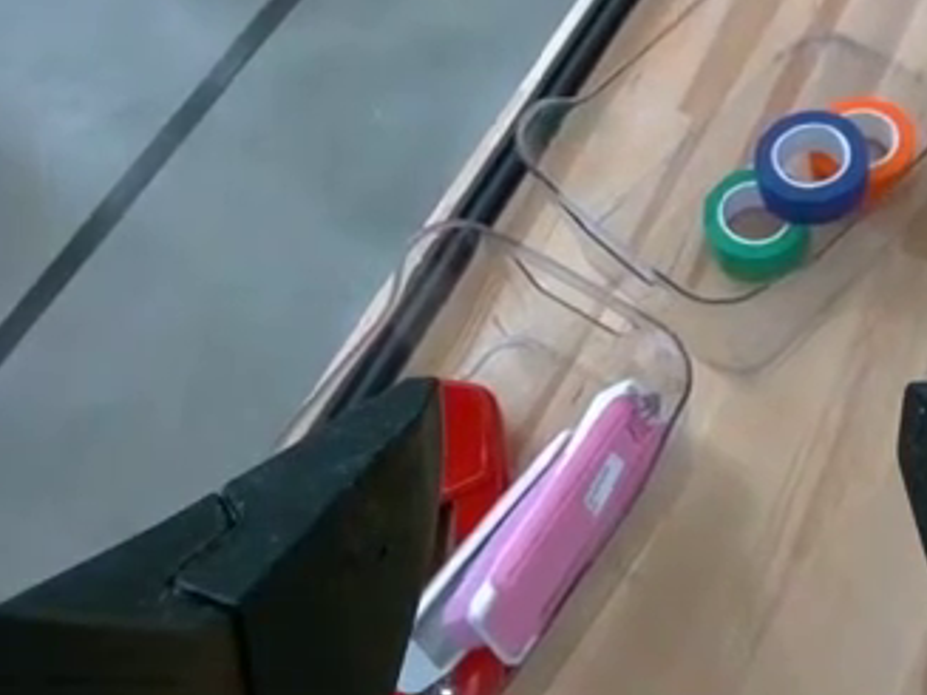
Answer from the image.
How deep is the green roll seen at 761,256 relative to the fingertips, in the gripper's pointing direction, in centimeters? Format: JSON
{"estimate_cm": 38.6}

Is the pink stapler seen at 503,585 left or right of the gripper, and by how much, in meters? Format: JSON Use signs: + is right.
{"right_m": -0.046}

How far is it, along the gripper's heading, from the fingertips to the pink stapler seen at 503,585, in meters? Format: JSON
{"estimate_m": 0.202}

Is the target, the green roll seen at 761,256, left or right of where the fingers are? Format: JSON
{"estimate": "right"}

